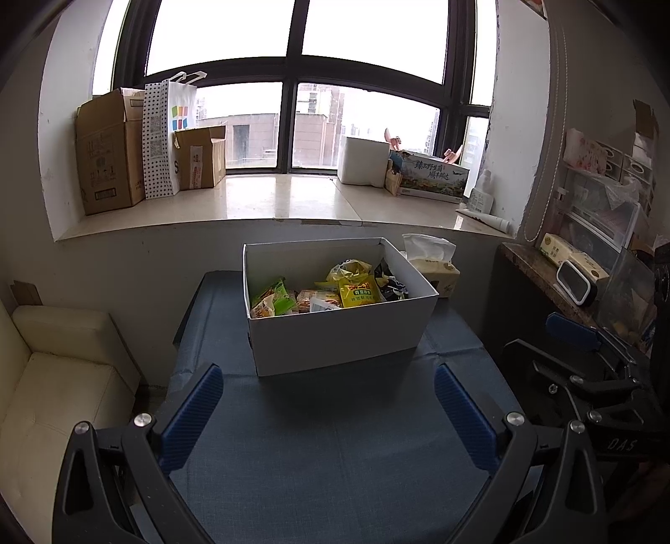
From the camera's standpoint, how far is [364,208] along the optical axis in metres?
0.665

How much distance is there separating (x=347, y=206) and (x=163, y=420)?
0.662 meters

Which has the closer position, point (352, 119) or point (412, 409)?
point (412, 409)

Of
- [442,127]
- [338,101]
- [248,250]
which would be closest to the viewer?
[248,250]

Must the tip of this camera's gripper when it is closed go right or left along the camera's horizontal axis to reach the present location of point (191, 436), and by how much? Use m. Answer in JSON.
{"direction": "left", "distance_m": 0.053}

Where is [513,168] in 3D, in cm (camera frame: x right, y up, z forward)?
(61.9, 41.2, 63.5)

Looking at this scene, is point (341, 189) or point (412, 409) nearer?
point (412, 409)

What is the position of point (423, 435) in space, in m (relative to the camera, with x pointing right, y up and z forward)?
(0.132, -0.206, 0.306)

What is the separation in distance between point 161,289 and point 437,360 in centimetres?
67.5

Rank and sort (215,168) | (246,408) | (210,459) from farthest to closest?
(215,168) → (246,408) → (210,459)

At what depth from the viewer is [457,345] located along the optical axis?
17.95 inches

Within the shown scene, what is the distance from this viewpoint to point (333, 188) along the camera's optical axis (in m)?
0.810

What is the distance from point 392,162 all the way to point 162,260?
2.625 feet

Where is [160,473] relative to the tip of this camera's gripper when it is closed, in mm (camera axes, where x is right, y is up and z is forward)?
(-46, -15, -86)

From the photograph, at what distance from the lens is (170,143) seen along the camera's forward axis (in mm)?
593

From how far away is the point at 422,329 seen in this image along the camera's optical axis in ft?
1.378

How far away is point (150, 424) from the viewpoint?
6.3 centimetres

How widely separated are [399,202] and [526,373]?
75.4 centimetres

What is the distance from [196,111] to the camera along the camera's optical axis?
2.454 feet

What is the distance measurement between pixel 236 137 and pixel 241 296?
76.7 centimetres

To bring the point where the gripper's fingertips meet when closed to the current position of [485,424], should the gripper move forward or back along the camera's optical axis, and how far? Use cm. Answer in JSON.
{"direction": "back", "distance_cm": 6.4}

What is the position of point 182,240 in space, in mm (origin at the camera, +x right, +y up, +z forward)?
(-344, 116, 523)

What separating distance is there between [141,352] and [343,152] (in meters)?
1.007

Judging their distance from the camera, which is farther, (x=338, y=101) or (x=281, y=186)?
(x=338, y=101)

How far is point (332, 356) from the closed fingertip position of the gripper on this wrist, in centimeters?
26.2

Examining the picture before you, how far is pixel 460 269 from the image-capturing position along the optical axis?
2.337ft

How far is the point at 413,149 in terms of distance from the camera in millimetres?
1028
